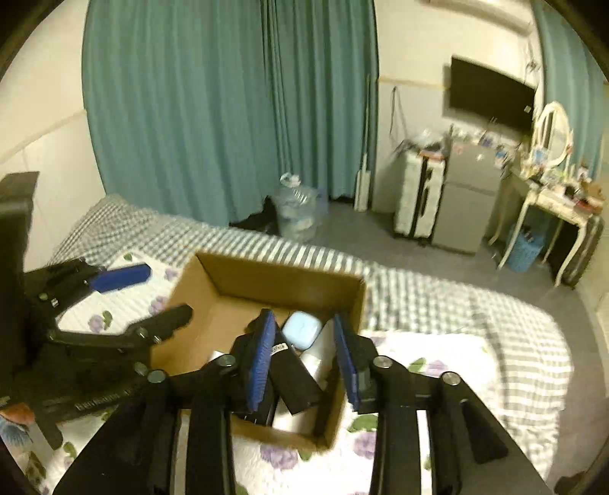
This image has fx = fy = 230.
Q1. Range to the surface at (x=369, y=144)? Tell me briefly.
A1. Somewhere near 5.3 feet.

Q2. Range to the surface at (x=306, y=82)? Tell me briefly.
A2. Somewhere near 4.9 feet.

Q3. Range to the surface at (x=293, y=138)? Tell me briefly.
A3. Somewhere near 6.0 feet.

Q4. Range to the surface at (x=481, y=192)? Tell me briefly.
A4. Somewhere near 3.7 feet.

Q5. Range to the surface at (x=284, y=409)? Tell me briefly.
A5. Somewhere near 0.7 feet.

Q6. Range to the surface at (x=239, y=147)? Tell me briefly.
A6. Somewhere near 4.8 feet.

Q7. how far away is the surface at (x=353, y=374) from the surface at (x=284, y=409)
Tell me briefly.
A7. The distance is about 0.6 feet.

